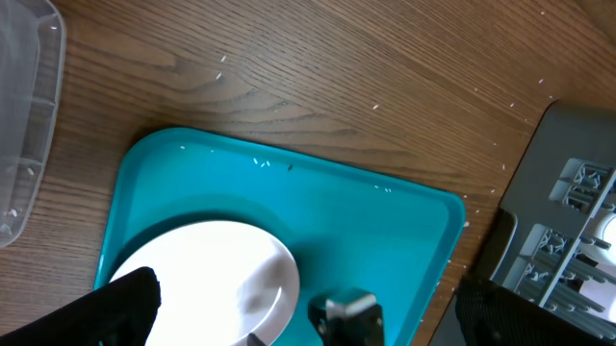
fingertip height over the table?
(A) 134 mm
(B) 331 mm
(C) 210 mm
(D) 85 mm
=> C
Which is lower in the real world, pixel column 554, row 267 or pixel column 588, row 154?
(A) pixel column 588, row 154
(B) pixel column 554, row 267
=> A
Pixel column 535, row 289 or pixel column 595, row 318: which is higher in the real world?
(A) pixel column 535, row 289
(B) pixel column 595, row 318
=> B
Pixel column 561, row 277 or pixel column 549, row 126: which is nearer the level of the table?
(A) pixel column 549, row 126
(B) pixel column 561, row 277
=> A
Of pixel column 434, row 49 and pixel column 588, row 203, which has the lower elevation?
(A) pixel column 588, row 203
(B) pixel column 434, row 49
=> B
